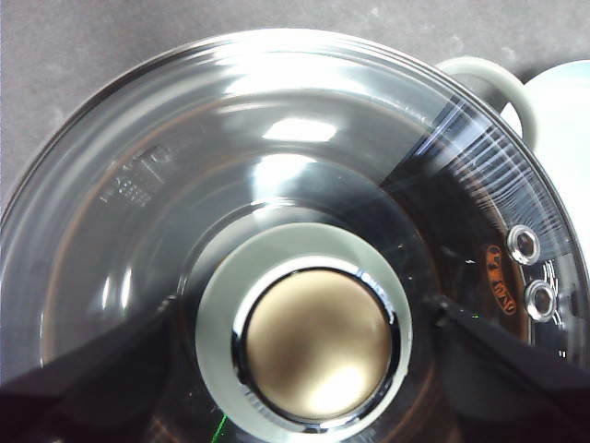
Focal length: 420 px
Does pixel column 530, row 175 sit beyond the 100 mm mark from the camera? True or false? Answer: True.
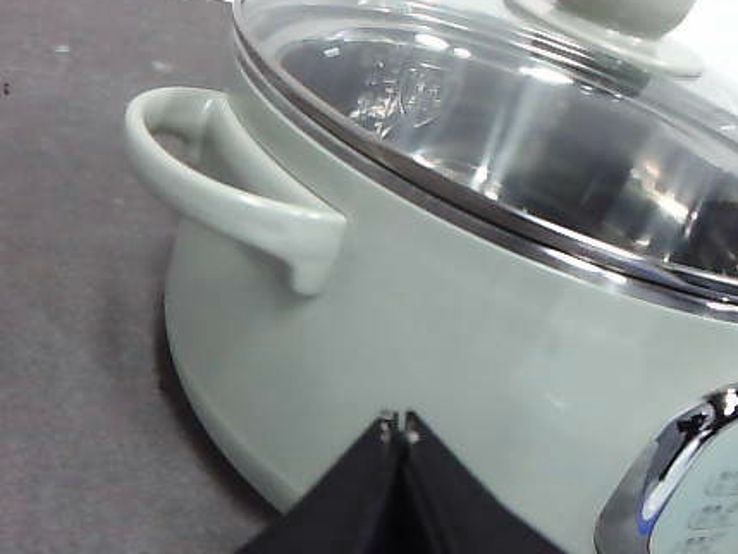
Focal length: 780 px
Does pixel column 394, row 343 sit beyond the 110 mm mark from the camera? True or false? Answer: True.
